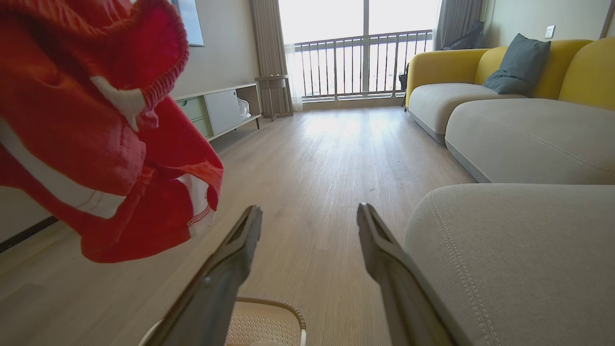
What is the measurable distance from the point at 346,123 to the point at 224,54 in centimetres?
147.0

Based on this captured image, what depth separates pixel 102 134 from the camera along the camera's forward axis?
0.352 feet

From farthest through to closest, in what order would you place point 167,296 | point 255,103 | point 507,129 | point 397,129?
1. point 255,103
2. point 397,129
3. point 507,129
4. point 167,296

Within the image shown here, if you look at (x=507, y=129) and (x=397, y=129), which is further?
(x=397, y=129)

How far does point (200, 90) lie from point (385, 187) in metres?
1.826

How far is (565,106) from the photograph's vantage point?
92.3 cm

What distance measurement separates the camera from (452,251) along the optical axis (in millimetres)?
347

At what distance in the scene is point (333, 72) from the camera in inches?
130.26

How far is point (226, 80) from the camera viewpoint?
8.282ft

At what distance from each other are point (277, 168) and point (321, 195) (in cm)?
48.1

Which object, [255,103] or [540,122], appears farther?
[255,103]

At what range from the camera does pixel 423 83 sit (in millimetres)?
2400

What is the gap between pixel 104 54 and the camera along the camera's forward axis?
104 millimetres

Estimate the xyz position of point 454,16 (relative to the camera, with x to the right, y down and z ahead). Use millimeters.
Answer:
(1694, -1788, 2659)

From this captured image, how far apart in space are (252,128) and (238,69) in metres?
0.722

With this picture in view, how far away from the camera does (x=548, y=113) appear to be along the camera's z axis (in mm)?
873

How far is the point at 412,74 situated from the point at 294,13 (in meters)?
1.784

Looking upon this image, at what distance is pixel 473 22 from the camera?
2596 millimetres

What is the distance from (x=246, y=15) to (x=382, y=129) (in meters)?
2.253

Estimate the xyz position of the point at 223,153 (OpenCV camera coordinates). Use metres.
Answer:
(-0.695, -0.155, 1.968)

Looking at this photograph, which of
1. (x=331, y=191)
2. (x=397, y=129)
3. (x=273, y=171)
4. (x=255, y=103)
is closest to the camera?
(x=331, y=191)

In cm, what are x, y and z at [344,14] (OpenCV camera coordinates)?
(48.2, -201.1, 300.1)

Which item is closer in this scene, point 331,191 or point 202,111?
point 331,191
